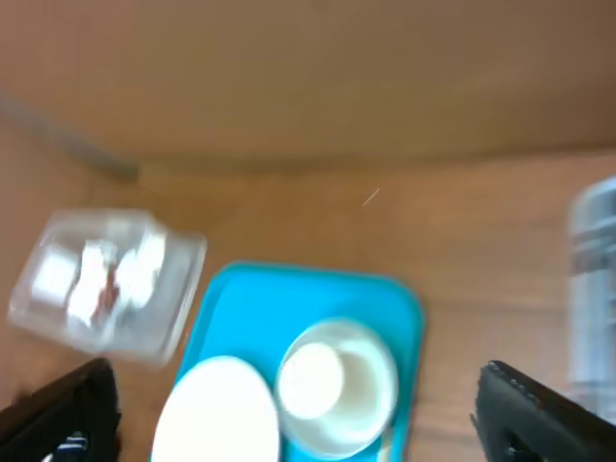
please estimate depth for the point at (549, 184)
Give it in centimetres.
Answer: roughly 39.9 cm
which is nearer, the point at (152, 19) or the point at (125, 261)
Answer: the point at (152, 19)
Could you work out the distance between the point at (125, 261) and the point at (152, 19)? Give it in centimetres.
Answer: roughly 41.8 cm
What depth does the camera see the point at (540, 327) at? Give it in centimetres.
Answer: roughly 35.5 cm
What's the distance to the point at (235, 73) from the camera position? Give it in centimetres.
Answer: roughly 43.2 cm
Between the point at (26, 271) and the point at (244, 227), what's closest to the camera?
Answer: the point at (244, 227)
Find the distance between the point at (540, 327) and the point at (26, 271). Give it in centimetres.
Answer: roughly 77.1 cm
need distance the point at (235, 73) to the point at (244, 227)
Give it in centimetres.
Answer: roughly 23.5 cm
